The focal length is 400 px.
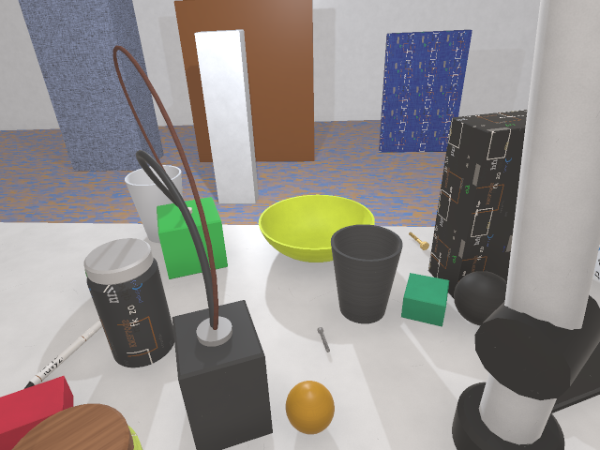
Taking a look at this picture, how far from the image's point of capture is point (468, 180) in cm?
40.7

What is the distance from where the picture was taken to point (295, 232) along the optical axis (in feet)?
1.962

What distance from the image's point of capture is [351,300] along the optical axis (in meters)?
0.418

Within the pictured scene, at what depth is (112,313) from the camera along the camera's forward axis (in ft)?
1.132

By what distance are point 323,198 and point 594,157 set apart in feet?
1.439

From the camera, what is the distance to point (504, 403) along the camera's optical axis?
0.268m

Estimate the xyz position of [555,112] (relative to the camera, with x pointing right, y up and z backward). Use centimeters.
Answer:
(11.9, 5.2, -18.9)

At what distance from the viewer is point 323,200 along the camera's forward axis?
24.26 inches

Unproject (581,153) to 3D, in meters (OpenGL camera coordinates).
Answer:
(0.131, 0.033, -0.189)

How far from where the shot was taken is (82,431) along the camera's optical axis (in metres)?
0.221

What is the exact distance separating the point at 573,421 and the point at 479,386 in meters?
0.086

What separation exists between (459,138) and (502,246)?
0.425 ft

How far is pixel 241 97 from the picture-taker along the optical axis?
2018 mm

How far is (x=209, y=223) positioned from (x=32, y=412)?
10.21 inches

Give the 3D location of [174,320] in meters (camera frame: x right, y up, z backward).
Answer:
(-0.100, -0.076, -0.311)

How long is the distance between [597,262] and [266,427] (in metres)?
0.437

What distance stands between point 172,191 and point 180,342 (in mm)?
121

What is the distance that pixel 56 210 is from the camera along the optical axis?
2329mm
